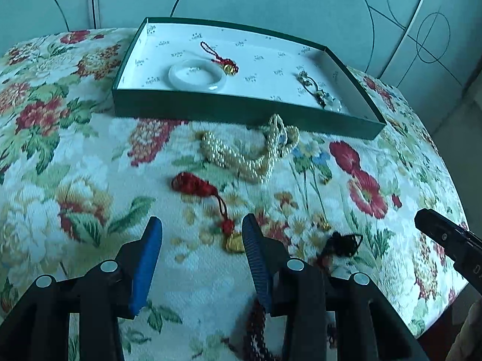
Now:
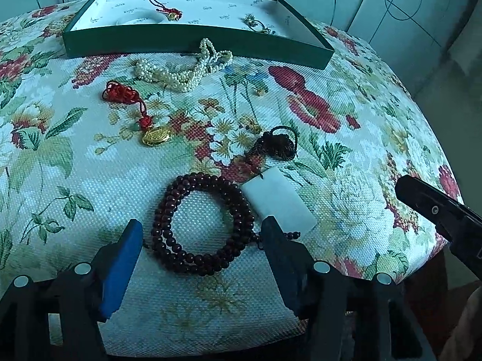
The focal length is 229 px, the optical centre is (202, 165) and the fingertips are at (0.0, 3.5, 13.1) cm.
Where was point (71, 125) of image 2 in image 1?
[138, 221]
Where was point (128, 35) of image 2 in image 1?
[193, 103]
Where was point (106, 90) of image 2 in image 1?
[176, 178]
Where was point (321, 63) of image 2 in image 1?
[372, 135]
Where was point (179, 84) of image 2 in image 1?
[256, 176]
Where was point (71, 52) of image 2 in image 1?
[120, 111]
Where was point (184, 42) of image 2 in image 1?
[252, 115]
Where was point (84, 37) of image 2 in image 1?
[142, 99]
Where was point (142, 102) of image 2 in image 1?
[221, 199]
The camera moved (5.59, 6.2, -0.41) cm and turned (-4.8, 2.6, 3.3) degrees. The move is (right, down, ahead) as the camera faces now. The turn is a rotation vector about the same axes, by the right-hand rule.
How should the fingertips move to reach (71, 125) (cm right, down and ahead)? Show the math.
Match in image 1: (138, 221)
Lens distortion: too large to triangulate
Depth ≈ 16.3 cm
Right of the camera ≈ -10.7 cm
Down from the camera ≈ -3.2 cm
From the fingertips = (right, down, depth) - fingertips = (-10.7, -3.2, 16.3) - (0.0, 3.5, 13.1) = (-10.7, -6.7, 3.2) cm
Between the fingers? no
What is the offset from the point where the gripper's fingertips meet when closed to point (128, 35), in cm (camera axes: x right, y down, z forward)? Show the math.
Match in image 1: (193, 103)
Lens distortion: too large to triangulate
Depth ≈ 20.1 cm
Right of the camera ≈ -7.6 cm
Down from the camera ≈ -13.5 cm
From the fingertips = (right, down, depth) - fingertips = (-7.6, -13.5, 20.1) - (0.0, 3.5, 13.1) = (-7.6, -17.0, 7.0) cm
Between the fingers? no
